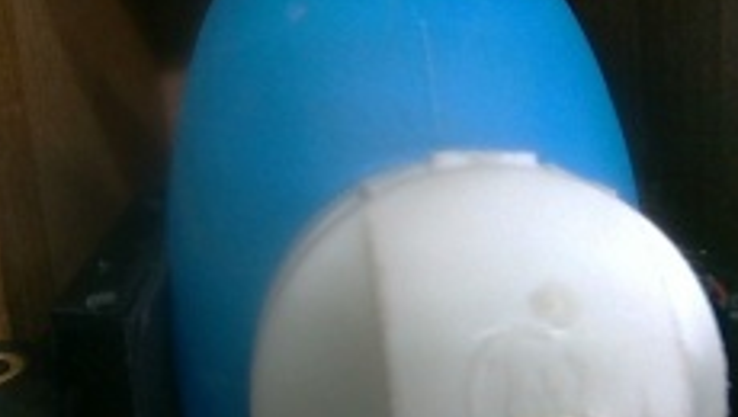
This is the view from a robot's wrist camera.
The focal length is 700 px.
Where along the depth axis is point x=27, y=408, counting from the camera? about 2.4 inches
Measure how far point x=482, y=370 and point x=717, y=245 are from each other. about 1.6 inches
What's the range from the camera to point x=104, y=405? about 2.7 inches
Of point x=717, y=245 and point x=482, y=370, which lies nearer to the camera? point x=482, y=370
